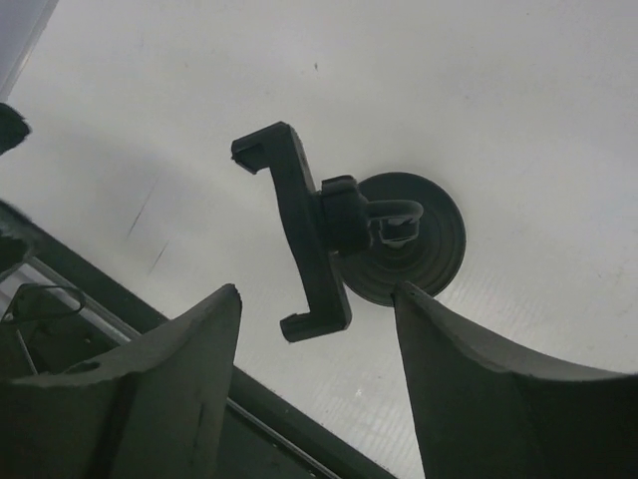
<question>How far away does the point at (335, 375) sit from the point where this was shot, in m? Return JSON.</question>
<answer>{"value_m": 0.335}</answer>
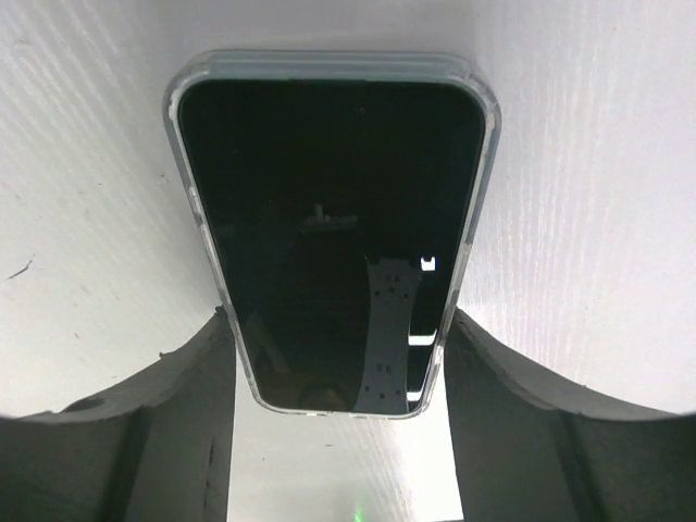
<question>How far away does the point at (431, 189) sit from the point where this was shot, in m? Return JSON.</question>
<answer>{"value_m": 0.108}</answer>
